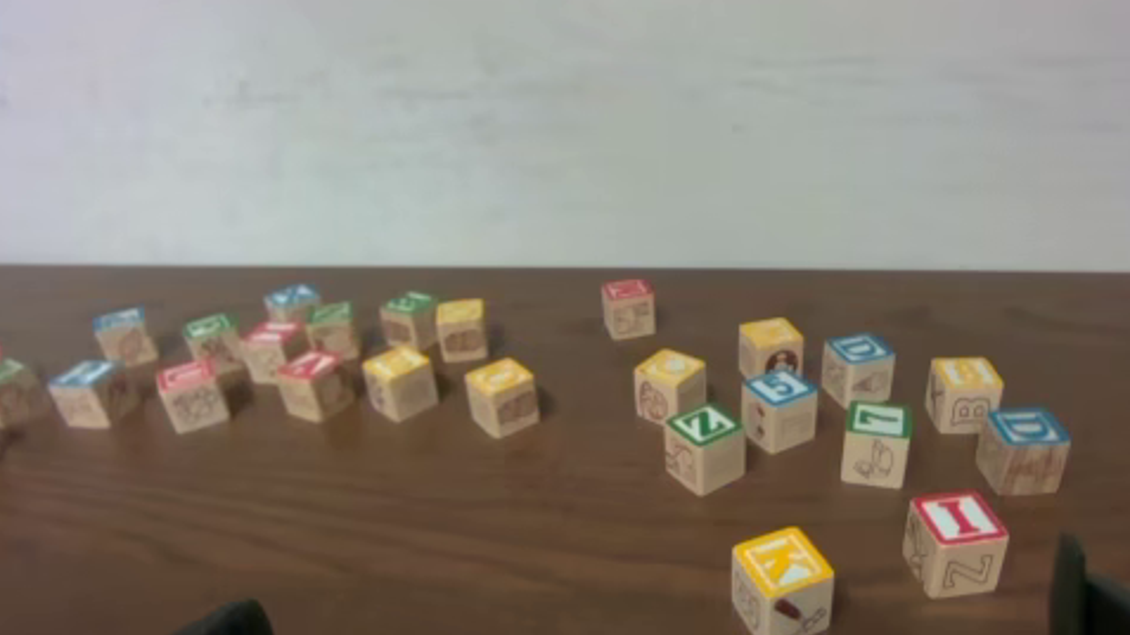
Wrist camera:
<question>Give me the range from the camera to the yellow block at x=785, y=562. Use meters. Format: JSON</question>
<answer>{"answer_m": 0.299}</answer>
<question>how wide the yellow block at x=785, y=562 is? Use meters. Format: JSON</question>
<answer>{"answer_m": 0.029}</answer>
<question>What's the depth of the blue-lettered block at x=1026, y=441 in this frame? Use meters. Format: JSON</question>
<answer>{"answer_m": 0.358}</answer>
